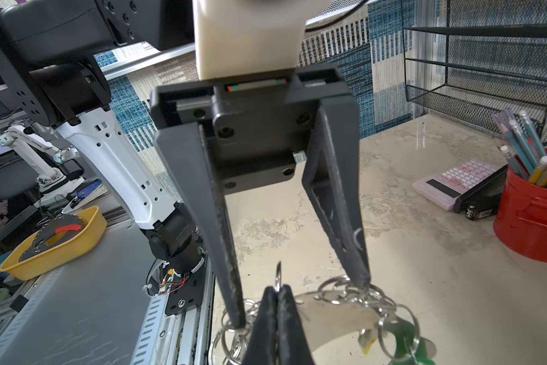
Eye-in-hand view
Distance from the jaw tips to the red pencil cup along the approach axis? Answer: 15.8 cm
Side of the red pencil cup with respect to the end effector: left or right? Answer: right
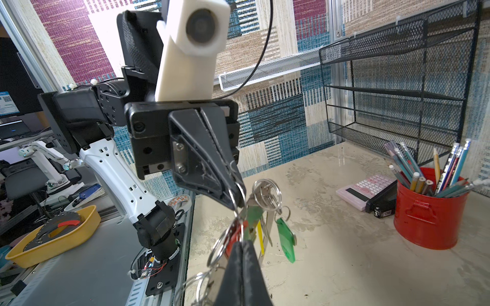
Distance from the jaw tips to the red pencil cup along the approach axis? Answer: 15.9 cm
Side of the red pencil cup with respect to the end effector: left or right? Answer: right
